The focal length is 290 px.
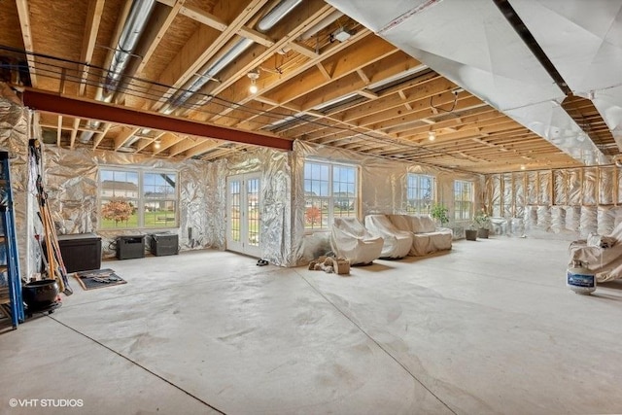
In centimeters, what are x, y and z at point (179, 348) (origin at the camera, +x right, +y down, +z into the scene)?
(-107, 115, 239)

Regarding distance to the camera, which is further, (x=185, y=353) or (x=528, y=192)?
(x=528, y=192)

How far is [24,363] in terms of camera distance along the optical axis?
2139mm

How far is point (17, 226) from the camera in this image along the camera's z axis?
321 centimetres

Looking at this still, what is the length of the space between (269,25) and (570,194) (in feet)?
36.6

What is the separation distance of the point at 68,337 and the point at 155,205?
5.01 m

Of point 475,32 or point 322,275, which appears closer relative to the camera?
point 475,32

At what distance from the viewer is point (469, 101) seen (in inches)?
144

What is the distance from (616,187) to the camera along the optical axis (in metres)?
8.38

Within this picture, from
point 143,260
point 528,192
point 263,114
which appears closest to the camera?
point 263,114

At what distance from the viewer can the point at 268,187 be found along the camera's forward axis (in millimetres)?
6031

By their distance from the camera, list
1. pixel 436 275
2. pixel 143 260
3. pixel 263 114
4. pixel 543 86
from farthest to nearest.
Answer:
pixel 143 260, pixel 436 275, pixel 263 114, pixel 543 86

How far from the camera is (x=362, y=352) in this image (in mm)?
2330

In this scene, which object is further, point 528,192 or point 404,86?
point 528,192

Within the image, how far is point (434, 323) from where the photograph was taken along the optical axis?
290cm

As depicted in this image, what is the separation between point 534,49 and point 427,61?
664 mm

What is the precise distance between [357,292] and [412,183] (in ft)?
18.2

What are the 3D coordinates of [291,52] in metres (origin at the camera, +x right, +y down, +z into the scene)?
(-0.19, -1.49, 2.83)

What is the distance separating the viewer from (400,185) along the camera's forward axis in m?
7.83

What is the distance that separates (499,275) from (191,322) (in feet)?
15.5

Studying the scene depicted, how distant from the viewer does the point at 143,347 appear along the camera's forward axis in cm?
240

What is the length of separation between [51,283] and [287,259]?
3336 millimetres

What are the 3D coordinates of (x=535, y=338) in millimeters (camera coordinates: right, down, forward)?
(1963, 1149, 2570)
